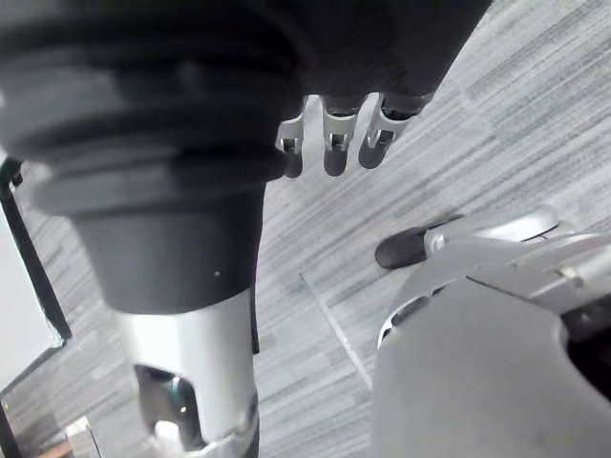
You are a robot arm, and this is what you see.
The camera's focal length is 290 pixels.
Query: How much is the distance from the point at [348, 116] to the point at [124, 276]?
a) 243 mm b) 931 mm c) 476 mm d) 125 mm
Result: d
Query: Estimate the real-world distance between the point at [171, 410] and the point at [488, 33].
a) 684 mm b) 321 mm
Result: a
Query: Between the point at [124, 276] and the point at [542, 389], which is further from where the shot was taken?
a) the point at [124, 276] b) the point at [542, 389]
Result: b
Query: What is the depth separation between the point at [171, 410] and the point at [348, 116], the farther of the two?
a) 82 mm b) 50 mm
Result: a
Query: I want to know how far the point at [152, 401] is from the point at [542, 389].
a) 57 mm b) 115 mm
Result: b
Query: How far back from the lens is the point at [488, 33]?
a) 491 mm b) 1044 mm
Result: a
